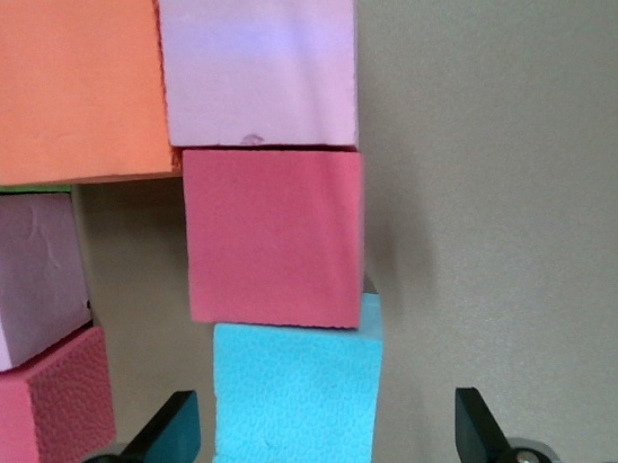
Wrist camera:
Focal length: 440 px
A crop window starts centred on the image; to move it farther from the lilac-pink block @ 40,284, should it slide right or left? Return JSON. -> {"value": "right"}
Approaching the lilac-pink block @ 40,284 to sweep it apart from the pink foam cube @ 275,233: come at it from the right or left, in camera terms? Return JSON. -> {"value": "right"}
